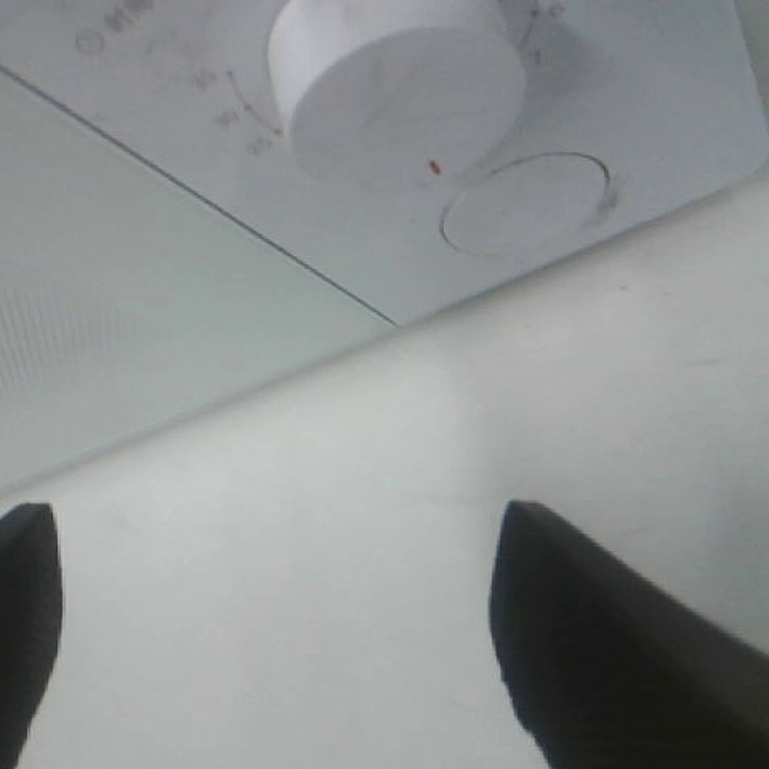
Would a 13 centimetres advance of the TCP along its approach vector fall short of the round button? no
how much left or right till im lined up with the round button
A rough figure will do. right 6 centimetres
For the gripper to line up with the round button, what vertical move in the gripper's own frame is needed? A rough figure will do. up 4 centimetres
